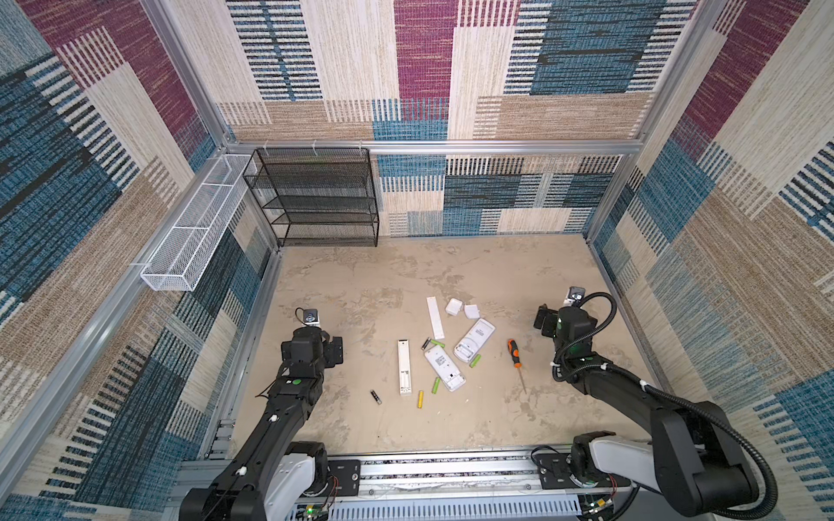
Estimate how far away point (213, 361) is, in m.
0.870
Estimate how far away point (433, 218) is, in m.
1.218
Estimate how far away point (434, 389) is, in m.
0.876
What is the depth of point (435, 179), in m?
1.098
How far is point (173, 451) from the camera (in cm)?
74.3
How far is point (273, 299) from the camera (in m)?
1.078
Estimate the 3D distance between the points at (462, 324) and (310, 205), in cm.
66.5
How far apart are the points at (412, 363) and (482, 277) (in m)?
0.398
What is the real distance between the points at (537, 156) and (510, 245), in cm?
33.1
